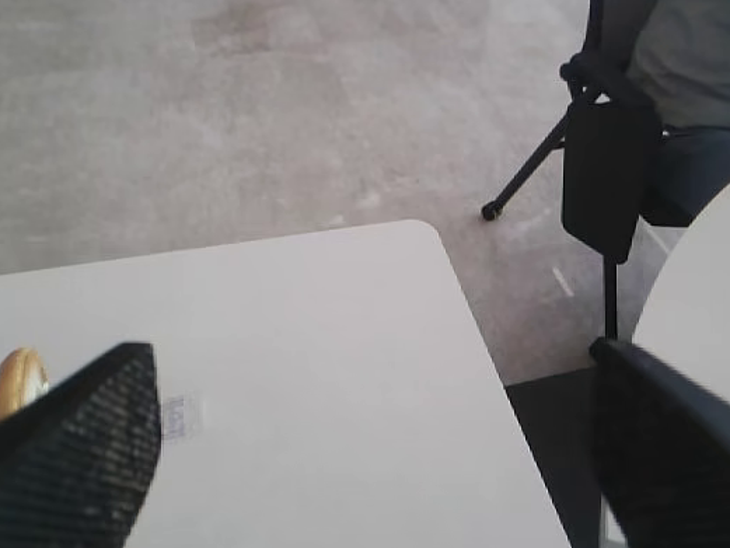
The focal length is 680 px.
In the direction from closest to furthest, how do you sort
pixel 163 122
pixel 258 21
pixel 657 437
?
pixel 657 437
pixel 163 122
pixel 258 21

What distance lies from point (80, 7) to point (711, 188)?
8.149 ft

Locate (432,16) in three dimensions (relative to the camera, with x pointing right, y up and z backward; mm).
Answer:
(281, 1077, -2817)

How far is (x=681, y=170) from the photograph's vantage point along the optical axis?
1.271 m

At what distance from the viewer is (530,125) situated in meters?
2.329

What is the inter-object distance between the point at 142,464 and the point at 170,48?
8.798 ft

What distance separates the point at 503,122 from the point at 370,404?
1.879 meters

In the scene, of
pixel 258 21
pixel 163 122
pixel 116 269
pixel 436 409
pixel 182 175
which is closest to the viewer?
pixel 436 409

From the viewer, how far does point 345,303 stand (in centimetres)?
71.4

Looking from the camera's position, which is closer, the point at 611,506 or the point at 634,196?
the point at 611,506

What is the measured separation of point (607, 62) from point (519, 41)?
4.726 ft

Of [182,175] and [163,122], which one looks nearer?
[182,175]

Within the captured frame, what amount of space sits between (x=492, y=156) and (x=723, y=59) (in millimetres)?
1013

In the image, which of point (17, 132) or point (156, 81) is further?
point (156, 81)

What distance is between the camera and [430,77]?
8.211ft

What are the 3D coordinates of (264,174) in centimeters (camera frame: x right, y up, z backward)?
(-30.9, 30.6, -209.2)

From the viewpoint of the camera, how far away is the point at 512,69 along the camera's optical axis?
8.419 feet

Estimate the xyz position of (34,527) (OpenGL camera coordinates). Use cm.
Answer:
(-3.9, -3.0, -8.3)

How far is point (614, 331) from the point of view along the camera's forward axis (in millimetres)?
1680

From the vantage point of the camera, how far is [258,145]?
2192 millimetres

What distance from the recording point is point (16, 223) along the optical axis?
191.0cm

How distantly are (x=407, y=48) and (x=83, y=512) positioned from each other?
270.5cm

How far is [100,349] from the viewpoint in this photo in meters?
0.667
